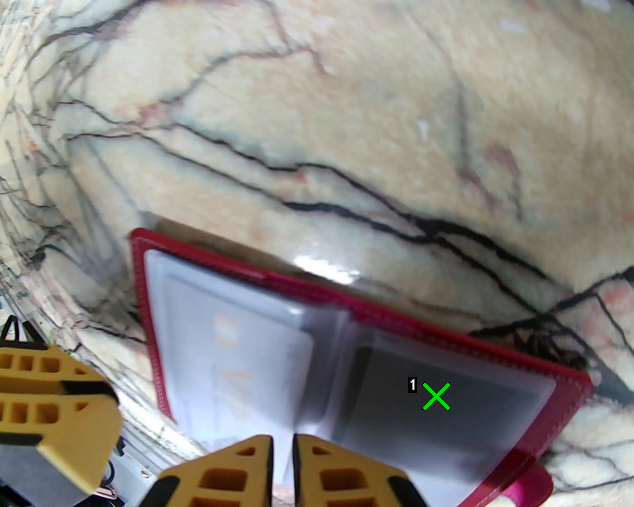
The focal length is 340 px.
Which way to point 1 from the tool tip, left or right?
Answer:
right
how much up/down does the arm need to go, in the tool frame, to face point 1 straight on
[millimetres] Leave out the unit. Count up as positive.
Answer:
19
